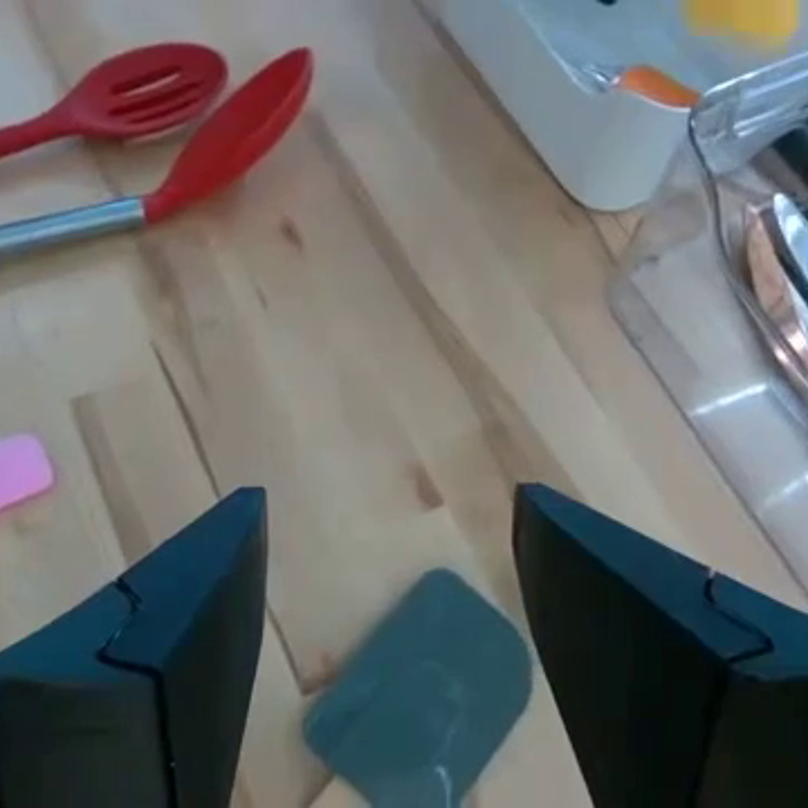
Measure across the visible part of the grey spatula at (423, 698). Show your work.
True size ≈ 6.3 cm
Endpoints: (359, 645), (492, 755)
Size in pixels = √((492 − 359)² + (755 − 645)²) = 173 px
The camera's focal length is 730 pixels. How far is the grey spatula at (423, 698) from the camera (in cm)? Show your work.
Distance from the camera = focal length × true size ÷ size in pixels = 730 × 6.3 ÷ 173 = 26.6 cm
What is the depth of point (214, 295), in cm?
34.8
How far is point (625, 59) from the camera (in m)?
0.423
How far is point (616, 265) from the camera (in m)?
0.371
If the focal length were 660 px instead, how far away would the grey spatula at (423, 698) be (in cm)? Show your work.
Distance from the camera = focal length × true size ÷ size in pixels = 660 × 6.3 ÷ 173 = 24.0 cm
